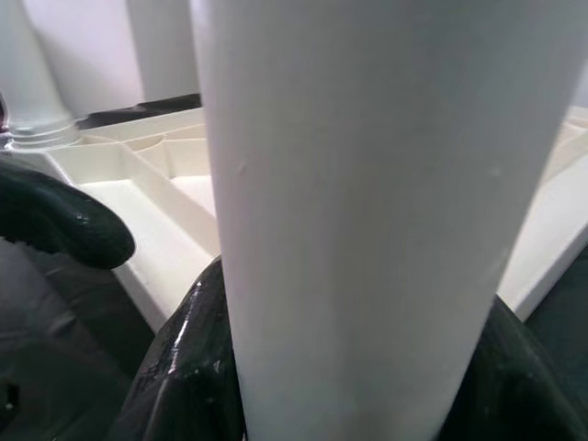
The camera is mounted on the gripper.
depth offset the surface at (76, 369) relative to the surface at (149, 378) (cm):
12.3
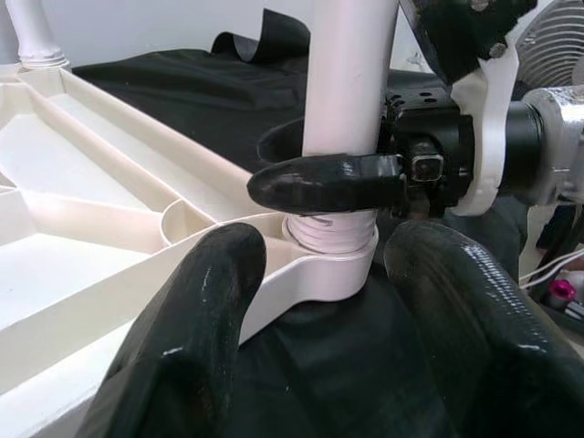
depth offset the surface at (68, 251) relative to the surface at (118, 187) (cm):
-5.4
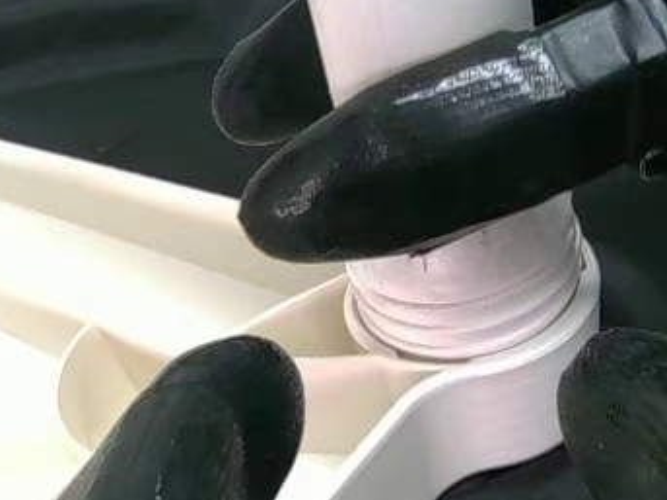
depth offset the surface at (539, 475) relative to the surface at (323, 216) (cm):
7.2
